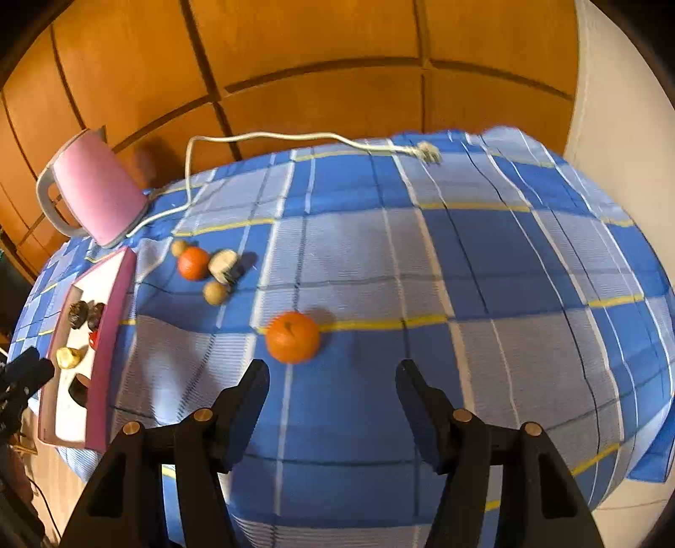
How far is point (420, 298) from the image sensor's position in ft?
0.710

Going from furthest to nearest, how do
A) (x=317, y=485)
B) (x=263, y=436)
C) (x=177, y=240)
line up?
1. (x=177, y=240)
2. (x=263, y=436)
3. (x=317, y=485)

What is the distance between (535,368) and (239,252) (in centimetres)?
32.3

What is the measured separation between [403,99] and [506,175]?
0.227 metres

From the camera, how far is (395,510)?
0.121 metres

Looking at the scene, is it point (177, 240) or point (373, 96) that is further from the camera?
point (373, 96)

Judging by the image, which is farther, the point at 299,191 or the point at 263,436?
the point at 299,191

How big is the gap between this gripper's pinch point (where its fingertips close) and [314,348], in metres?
0.057

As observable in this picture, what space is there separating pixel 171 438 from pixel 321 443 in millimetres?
117

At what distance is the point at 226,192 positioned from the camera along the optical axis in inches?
14.94

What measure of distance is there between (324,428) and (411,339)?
3.72 inches

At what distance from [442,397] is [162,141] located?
636 millimetres

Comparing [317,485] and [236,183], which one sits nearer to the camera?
[317,485]

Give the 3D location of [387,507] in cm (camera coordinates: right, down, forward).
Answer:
(3.6, 13.8, 12.3)

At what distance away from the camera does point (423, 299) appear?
8.50 inches

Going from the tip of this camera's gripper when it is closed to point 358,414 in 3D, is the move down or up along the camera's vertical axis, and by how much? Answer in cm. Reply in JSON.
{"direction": "down", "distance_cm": 4.8}

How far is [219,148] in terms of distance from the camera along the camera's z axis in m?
0.439

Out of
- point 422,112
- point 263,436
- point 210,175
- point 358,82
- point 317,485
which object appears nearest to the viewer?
point 317,485

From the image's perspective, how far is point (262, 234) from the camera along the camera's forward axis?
0.300 metres

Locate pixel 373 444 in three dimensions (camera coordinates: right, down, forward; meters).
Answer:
(0.028, 0.101, 0.152)

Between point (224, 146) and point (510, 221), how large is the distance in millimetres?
521

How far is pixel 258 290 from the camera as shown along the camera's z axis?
25.1cm

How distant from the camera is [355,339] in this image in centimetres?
20.4

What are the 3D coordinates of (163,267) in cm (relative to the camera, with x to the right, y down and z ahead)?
(-22.8, -3.7, 29.6)

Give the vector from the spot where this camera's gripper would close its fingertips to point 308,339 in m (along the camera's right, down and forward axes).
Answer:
(-0.018, -0.004, 0.052)

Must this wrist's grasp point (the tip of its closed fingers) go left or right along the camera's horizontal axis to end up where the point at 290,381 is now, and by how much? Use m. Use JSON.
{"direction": "left", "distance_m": 0.033}

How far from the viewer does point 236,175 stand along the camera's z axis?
410 millimetres
